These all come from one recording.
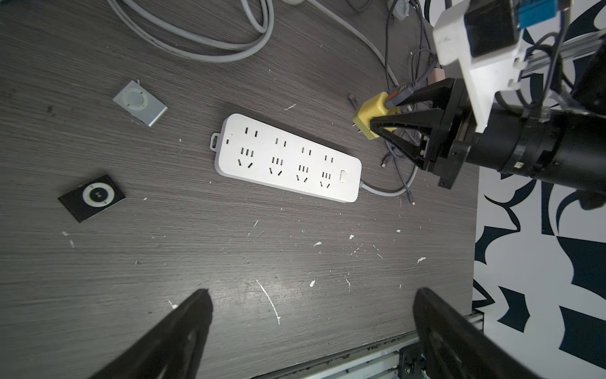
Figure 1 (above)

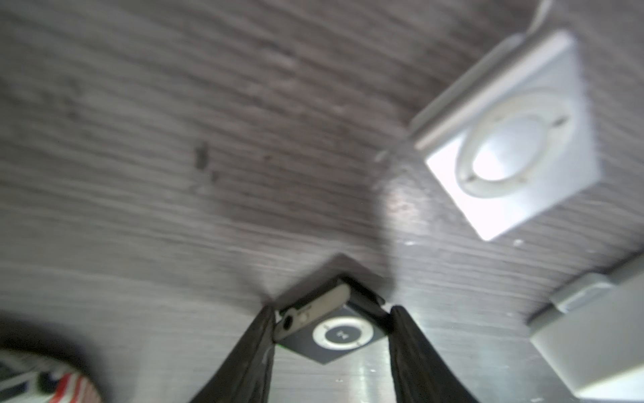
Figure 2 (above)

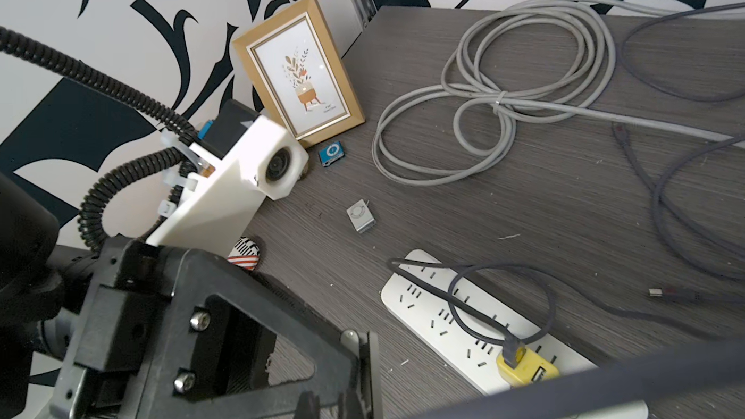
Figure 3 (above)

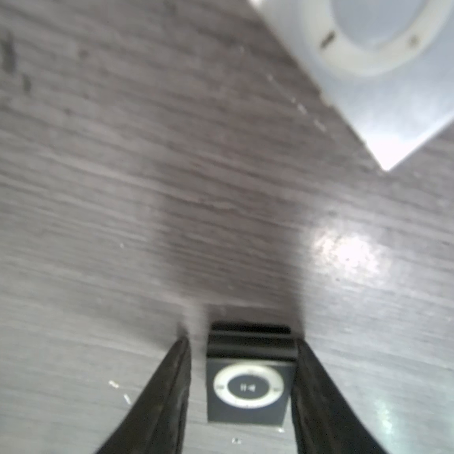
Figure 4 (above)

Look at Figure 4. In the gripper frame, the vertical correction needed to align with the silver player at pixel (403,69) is 0.09 metres up.
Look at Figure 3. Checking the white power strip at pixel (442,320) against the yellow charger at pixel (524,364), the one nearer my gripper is the yellow charger.
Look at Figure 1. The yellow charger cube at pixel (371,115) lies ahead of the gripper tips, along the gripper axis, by 0.19 metres.
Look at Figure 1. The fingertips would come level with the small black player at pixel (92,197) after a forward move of 0.12 metres.
